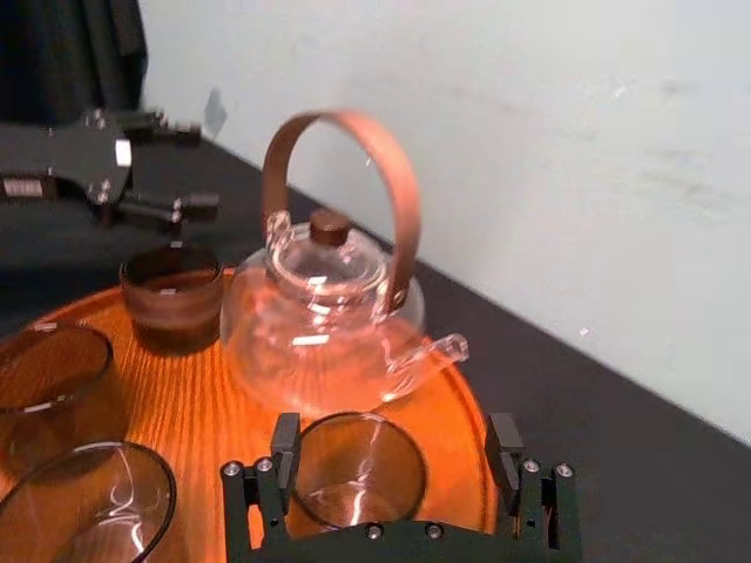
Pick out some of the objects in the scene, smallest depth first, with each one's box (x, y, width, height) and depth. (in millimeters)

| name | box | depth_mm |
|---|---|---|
| brown glass cup | [0, 442, 185, 121] | 231 |
| brown glass cup | [289, 413, 138, 124] | 253 |
| glass teapot | [221, 111, 246, 307] | 279 |
| brown glass cup | [0, 324, 128, 153] | 289 |
| orange wooden tray | [40, 289, 458, 274] | 301 |
| brown glass cup | [120, 243, 103, 112] | 312 |
| black curtain | [0, 0, 147, 124] | 814 |

